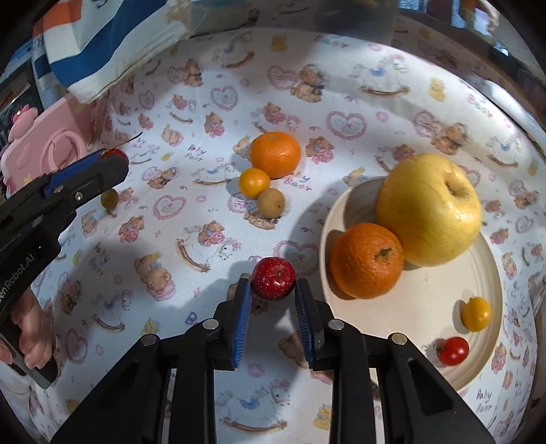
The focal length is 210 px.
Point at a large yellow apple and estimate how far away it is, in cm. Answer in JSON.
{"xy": [427, 201], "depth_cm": 10.1}
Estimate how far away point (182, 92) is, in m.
0.198
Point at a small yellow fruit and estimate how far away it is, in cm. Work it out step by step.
Location: (255, 181)
Edges: (241, 192), (264, 172)
Span in pixels = sqrt((264 - 241)^2 + (192 - 172)^2) = 30 px
Actual span: about 2.6 cm
Distance from the camera = focal length * actual span / span in pixels = 210 * 2.6 / 30 = 18.2 cm
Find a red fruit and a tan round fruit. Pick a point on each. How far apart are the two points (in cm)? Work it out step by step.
Red fruit: pixel (273, 275), depth: about 11.7 cm
Tan round fruit: pixel (270, 199), depth: about 16.5 cm
Difference across the image: about 5.0 cm
Depth difference = 16.5 - 11.7 = 4.8 cm
Straight-line distance = sqrt(difference across the image^2 + depth difference^2) = sqrt(5.0^2 + 4.8^2) = 6.9 cm
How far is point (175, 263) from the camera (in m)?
0.152
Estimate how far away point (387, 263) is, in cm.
10.8
